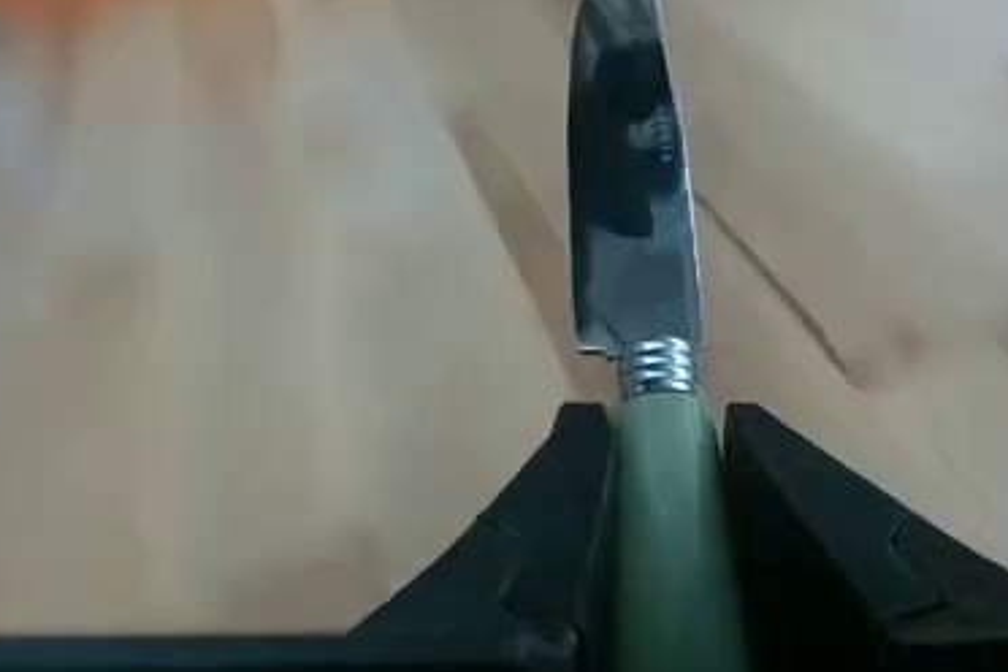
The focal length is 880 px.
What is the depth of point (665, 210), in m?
0.13
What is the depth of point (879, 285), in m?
0.17
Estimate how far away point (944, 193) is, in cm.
18.5
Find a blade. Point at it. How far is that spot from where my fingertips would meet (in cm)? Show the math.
Where the fingertips would meet: pixel (684, 450), depth ≈ 10.9 cm
Blade: pixel (635, 231), depth ≈ 12.4 cm
Ahead = object depth - fingertip depth = 12.4 - 10.9 = 1.5 cm
Right of the fingertips ≈ -0.5 cm
Down from the fingertips ≈ -2.8 cm
Straight-line distance = sqrt(ahead^2 + right^2 + down^2) = sqrt(1.5^2 + (-0.5)^2 + (-2.8)^2) = 3.2 cm
